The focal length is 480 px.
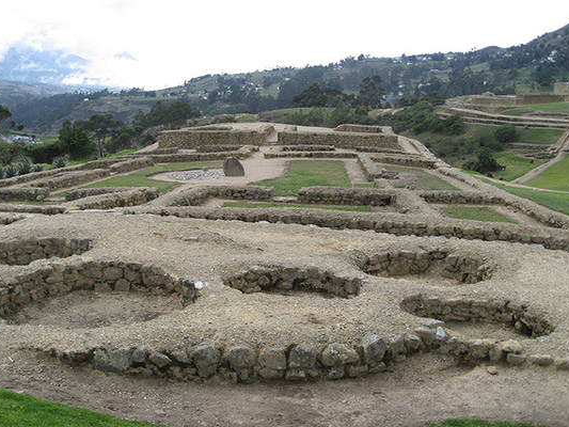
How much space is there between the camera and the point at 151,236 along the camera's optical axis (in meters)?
10.1

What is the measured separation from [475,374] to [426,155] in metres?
26.4

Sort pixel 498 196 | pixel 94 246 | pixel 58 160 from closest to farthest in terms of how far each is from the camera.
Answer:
pixel 94 246
pixel 498 196
pixel 58 160

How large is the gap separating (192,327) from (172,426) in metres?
1.44

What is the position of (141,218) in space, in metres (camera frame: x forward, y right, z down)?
(11.64, -3.52, 0.12)

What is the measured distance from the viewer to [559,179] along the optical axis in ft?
103

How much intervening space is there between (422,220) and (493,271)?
155 inches

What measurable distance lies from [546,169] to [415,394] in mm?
38279

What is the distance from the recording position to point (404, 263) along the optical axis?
31.6 ft

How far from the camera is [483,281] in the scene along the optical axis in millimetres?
8563

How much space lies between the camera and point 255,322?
6285 millimetres

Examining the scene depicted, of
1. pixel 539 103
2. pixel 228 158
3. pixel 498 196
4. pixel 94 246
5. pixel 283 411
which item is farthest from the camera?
pixel 539 103

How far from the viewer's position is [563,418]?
4993mm

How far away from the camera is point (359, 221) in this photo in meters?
12.9

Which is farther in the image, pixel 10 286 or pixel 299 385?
pixel 10 286

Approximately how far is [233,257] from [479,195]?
10970mm

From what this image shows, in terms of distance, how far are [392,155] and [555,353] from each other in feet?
74.1

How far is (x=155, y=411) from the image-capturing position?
5.10m

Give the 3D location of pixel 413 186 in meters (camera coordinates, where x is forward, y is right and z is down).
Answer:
(18.90, 5.06, -1.07)

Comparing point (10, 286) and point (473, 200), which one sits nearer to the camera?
point (10, 286)

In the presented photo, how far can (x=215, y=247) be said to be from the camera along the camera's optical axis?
377 inches

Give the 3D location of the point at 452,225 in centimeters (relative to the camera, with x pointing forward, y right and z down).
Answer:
(1208, 419, 31)

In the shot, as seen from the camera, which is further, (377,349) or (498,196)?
(498,196)
